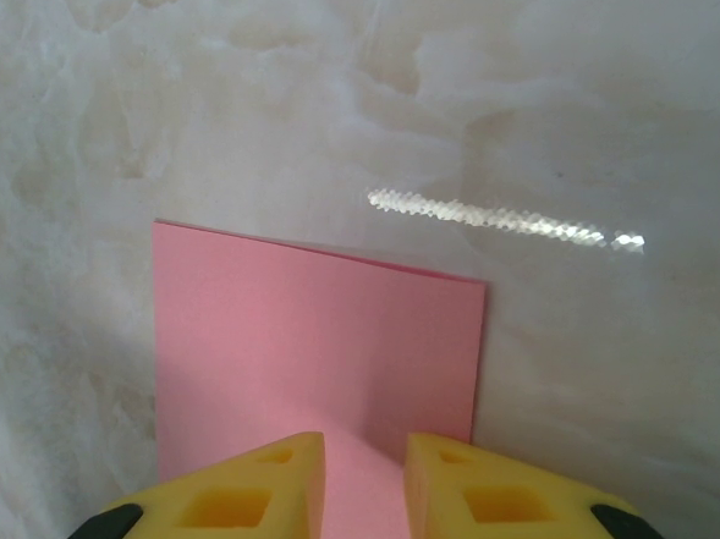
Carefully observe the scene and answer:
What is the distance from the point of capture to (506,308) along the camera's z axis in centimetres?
7.9

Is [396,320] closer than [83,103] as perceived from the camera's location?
Yes

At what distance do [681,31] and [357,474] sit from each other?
95mm

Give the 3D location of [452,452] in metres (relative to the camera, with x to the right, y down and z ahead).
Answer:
(0.016, 0.031, 0.080)

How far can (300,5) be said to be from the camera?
96 mm

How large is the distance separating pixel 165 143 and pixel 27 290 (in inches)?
4.18

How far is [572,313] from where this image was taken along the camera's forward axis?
73mm

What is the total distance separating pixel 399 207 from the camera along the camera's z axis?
88mm

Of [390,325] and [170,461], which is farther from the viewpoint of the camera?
[170,461]

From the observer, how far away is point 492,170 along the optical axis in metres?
0.078

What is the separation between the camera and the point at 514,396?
8.0cm

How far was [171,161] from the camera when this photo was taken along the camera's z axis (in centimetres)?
12.5

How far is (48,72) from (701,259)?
0.184 m

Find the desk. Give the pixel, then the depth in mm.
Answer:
[341,97], 93 mm

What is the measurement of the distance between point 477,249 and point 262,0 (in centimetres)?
7.0

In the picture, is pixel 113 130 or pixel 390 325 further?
pixel 113 130

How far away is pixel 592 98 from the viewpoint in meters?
0.068

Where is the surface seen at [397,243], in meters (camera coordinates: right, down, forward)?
(0.007, -0.005, 0.089)
